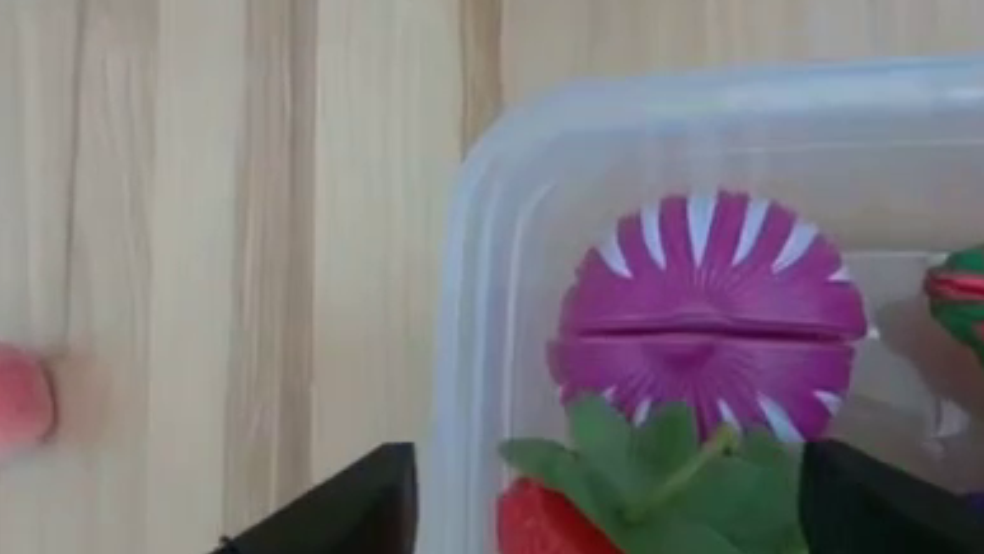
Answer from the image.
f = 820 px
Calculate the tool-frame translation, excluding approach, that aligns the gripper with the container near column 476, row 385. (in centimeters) 2.2cm to the left, then 2.1cm down.
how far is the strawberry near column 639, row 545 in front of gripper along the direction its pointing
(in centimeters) Roughly 1.3cm.
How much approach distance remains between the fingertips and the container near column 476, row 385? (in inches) Roughly 3.0in.
